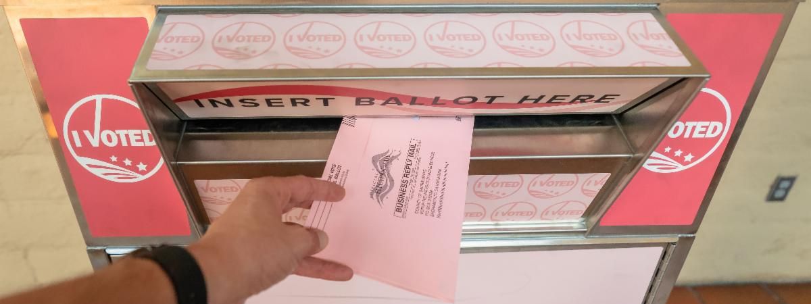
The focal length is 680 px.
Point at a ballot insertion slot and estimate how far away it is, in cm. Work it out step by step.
Position in the image: (487, 150)
Edges: (179, 150), (630, 150)
Size in pixels = 630 - 179 = 451 px
Physical size ~ 50.2 cm
Depth = focal length * physical size / size in pixels = 680 * 50.2 / 451 = 75.7 cm
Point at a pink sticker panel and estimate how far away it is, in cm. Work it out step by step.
Position in the image: (418, 41)
Edges: (155, 45), (670, 41)
Size in pixels = sqrt((670 - 155)**2 + (45 - 41)**2) = 515 px
Physical size ~ 49.8 cm
Depth = focal length * physical size / size in pixels = 680 * 49.8 / 515 = 65.8 cm
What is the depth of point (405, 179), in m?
0.722
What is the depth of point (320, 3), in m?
0.704
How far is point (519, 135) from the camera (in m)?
0.776
